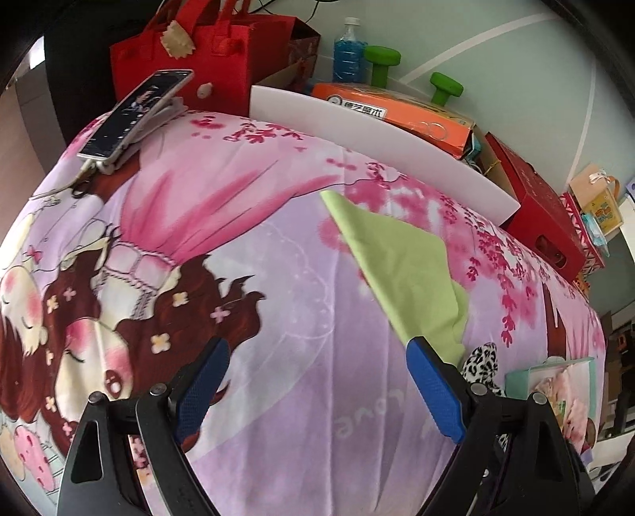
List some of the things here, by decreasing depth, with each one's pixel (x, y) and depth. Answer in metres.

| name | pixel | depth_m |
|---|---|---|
| green plastic dumbbell | [446, 87] | 0.333 |
| white box | [412, 155] | 0.261 |
| orange box | [451, 132] | 0.228 |
| light green cloth | [405, 266] | 0.191 |
| leopard print cloth | [481, 366] | 0.129 |

